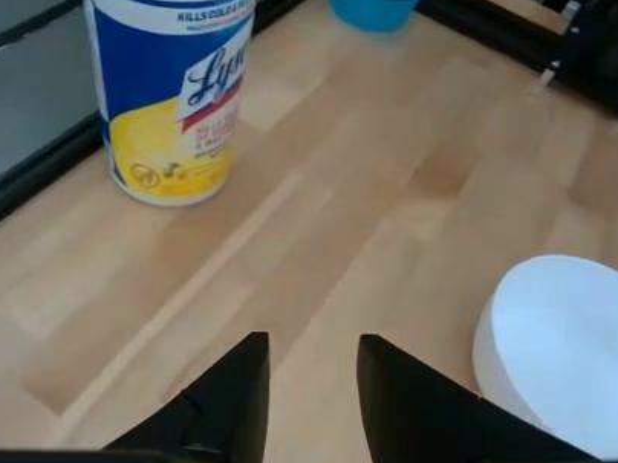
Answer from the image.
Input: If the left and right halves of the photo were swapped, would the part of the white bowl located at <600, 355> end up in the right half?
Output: no
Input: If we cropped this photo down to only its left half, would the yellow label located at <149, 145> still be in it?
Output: yes
